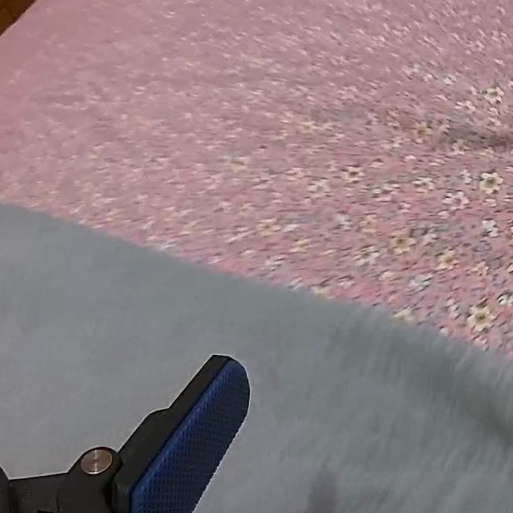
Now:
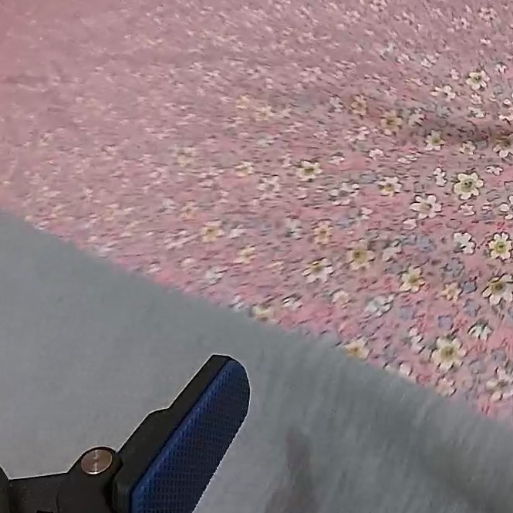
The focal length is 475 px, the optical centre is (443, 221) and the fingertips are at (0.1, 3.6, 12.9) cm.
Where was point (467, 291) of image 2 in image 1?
[493, 267]
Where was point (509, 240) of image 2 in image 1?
out of view
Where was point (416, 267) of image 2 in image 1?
[451, 249]
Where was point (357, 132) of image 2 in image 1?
[392, 141]
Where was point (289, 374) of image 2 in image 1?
[346, 338]
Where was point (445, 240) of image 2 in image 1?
[474, 226]
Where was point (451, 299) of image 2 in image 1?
[481, 275]
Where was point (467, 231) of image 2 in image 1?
[492, 218]
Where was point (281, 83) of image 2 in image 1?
[321, 100]
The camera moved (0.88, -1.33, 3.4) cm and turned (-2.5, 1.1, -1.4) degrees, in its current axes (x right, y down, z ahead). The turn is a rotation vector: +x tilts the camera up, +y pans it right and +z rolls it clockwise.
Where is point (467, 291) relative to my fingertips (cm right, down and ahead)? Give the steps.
Same point in image 1: (493, 267)
Lens distortion: small
Corrected for the turn = (493, 267) rotated by (2.5, -1.1, 1.4) degrees = (483, 247)
Disparity in y = 247 - 291 = -44 px
Pixels from centre = 247 - 221 = 26 px
Depth = (focal length * move down - pixels from centre * move ahead) / disparity = (475 * (-1.33) - 26 * 3.4) / (-44) = (-631.75 - 88.4) / (-44) = -720.15 / (-44) = 16.4 cm
Right of the camera = (x - centre x) * depth / focal length = (467 - 443) * 16.4 / 475 = 0.8 cm
Down from the camera = (y - centre y) * depth / focal length = (291 - 221) * 16.4 / 475 = 2.4 cm
Offset = (right, down, depth) - fingertips = (0.8, 2.4, 16.4) - (0.1, 3.6, 12.9) = (0.7, -1.2, 3.5) cm
Is that point where the fingertips would close? no
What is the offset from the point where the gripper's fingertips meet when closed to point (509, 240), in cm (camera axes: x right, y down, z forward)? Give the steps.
Same point in image 1: out of view, so can't triangulate
Estimated depth ≈ 17.1 cm
Right of the camera = (x - centre x) * depth / focal length = (509 - 443) * 17.1 / 475 = 2.4 cm
Down from the camera = (y - centre y) * depth / focal length = (240 - 221) * 17.1 / 475 = 0.7 cm
Offset = (right, down, depth) - fingertips = (2.4, 0.7, 17.1) - (0.1, 3.6, 12.9) = (2.3, -2.9, 4.2) cm
Is that point where the fingertips would close? no
